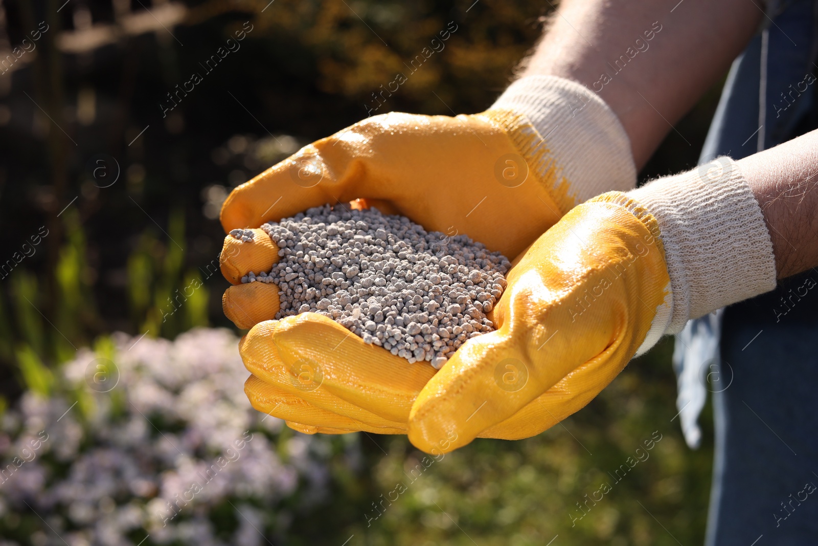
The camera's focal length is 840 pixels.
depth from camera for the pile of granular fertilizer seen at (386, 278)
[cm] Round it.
It's about 50 centimetres away.
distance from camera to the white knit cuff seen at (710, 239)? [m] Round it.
0.45 metres from the camera.
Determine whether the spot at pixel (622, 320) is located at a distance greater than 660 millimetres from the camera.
No.
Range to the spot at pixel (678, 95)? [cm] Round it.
I'd say 56 centimetres.
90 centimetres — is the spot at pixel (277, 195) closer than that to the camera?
Yes.
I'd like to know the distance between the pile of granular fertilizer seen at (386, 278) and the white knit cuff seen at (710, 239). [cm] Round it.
It comes to 18 centimetres.
